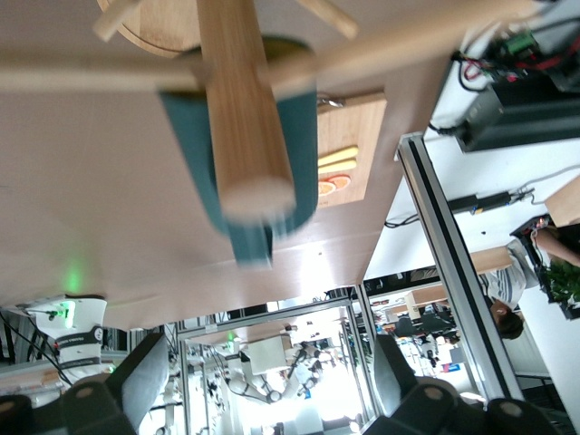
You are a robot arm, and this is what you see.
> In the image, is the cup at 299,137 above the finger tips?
yes
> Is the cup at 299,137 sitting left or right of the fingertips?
right
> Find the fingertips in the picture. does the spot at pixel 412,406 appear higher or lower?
lower
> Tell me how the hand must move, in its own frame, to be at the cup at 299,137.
0.5 inches right; 4.0 inches up; 0.5 inches forward
